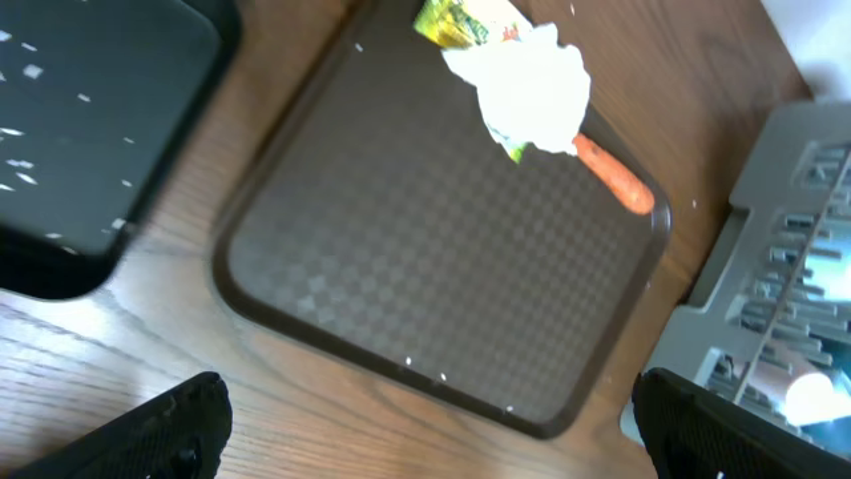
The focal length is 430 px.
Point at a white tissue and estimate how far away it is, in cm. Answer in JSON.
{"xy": [527, 75], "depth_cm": 33.1}
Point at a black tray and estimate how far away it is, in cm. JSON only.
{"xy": [450, 264], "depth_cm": 37.0}
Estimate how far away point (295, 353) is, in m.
0.32
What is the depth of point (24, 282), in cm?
22.9
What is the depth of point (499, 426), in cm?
43.0
